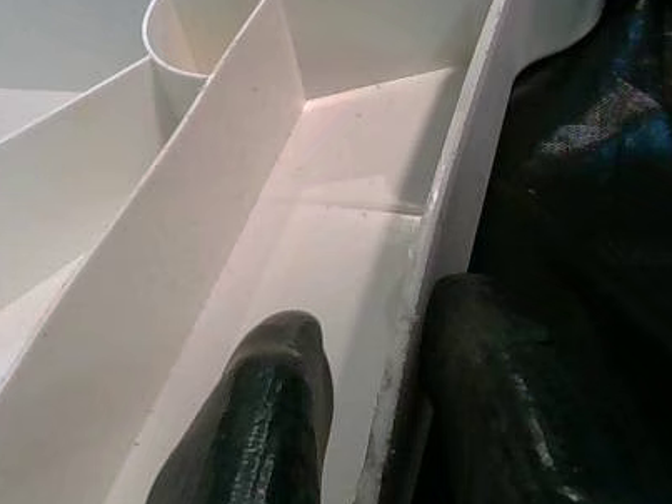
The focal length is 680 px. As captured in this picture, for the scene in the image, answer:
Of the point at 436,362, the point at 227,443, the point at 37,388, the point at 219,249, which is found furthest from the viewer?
the point at 219,249

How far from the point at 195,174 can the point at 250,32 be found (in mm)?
44

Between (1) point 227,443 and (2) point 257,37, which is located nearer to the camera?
(1) point 227,443

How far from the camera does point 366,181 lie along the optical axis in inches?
7.03

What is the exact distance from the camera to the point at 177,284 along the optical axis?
15.0 cm

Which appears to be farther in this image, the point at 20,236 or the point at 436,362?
the point at 20,236

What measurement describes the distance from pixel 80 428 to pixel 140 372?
0.019 meters

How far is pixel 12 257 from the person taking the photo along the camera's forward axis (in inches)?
6.58

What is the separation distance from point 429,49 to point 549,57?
0.110ft

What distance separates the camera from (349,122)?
0.197 meters

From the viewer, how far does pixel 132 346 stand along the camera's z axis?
135 millimetres

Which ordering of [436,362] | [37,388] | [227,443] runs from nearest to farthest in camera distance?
[227,443]
[436,362]
[37,388]

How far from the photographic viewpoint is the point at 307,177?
186mm

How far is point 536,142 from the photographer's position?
174 millimetres

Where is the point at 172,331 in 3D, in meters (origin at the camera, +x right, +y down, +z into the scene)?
(-0.036, 0.017, 0.148)

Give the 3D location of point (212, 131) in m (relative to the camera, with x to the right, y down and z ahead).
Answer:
(-0.030, -0.029, 0.162)

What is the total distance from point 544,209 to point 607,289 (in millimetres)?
25

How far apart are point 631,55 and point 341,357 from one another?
0.121m

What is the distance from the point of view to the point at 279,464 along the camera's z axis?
6.4 centimetres

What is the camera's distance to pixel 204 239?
160 millimetres

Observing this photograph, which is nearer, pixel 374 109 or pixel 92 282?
pixel 92 282

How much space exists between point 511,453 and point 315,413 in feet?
0.071

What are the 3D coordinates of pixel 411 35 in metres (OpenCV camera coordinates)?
(0.021, -0.061, 0.193)
